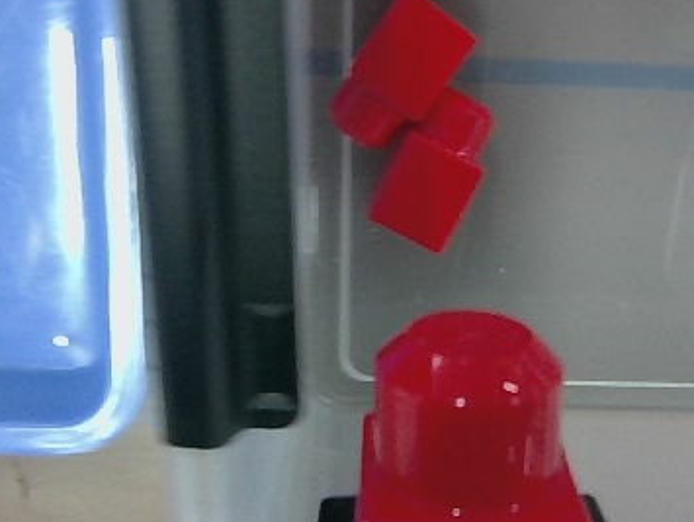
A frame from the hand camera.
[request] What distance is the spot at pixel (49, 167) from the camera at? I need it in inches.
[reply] ~14.9 in
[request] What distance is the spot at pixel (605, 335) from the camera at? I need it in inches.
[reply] ~15.9 in
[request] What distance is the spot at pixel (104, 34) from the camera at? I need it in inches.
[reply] ~14.1 in
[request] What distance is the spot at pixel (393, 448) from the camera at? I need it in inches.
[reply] ~5.4 in
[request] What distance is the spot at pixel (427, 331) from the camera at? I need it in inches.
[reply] ~5.7 in
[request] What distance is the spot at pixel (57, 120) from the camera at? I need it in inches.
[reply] ~14.7 in
